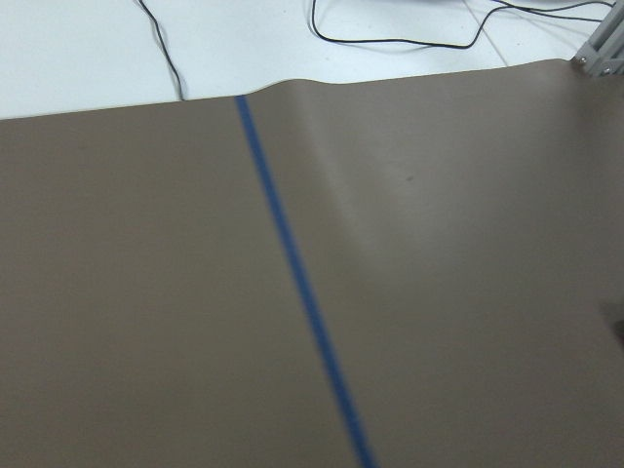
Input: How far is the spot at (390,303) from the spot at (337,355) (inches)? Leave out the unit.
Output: 2.2
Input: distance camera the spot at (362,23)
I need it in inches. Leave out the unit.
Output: 25.5
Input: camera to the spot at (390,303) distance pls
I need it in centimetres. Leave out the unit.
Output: 32.6
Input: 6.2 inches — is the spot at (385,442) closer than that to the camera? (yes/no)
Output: no
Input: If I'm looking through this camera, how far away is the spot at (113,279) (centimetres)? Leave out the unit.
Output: 30.9
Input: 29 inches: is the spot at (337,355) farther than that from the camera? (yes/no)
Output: no
